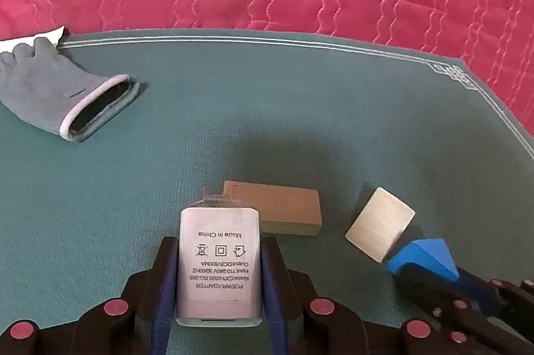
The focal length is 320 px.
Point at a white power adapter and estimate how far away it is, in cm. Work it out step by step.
Location: (218, 264)
Edge pixels: (178, 262), (260, 262)
Size in the image = 260 - 178 = 82 px
Real size ≈ 2.9 cm
Depth = focal length · real size / size in the image = 320 · 2.9 / 82 = 11.3 cm
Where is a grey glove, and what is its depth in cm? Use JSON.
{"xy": [53, 86], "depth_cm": 26.5}
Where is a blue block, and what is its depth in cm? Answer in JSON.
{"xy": [423, 256], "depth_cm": 14.4}
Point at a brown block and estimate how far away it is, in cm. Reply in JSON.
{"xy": [285, 209], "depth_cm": 18.7}
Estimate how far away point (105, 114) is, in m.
0.256
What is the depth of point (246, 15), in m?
0.403
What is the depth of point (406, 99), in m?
0.318
